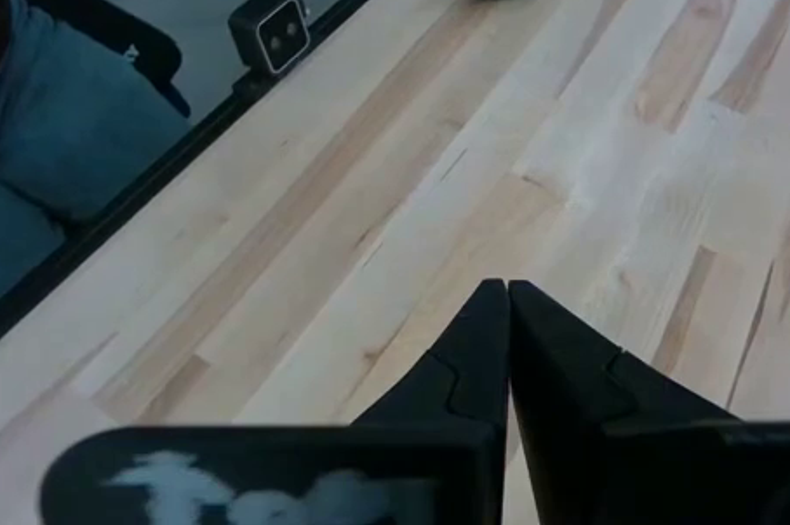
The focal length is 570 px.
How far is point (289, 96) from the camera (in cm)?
41.5
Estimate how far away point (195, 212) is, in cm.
35.8
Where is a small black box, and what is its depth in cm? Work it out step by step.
Position in the image: (268, 28)
Edges: (235, 44), (305, 16)
Size in the image = √((305 - 235)² + (44 - 16)²) = 75 px
Physical size ≈ 5.3 cm
Depth = focal length · physical size / size in the image = 570 · 5.3 / 75 = 40.3 cm
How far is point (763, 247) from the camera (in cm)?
35.8
